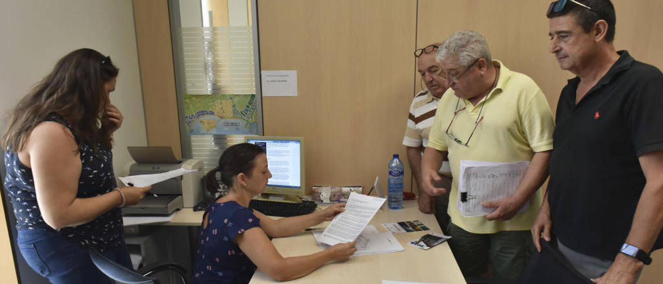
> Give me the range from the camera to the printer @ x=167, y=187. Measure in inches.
about 100.8 inches
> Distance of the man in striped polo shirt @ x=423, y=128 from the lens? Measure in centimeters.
about 245.1 centimeters
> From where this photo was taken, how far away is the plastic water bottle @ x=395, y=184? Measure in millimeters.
about 2520 millimeters
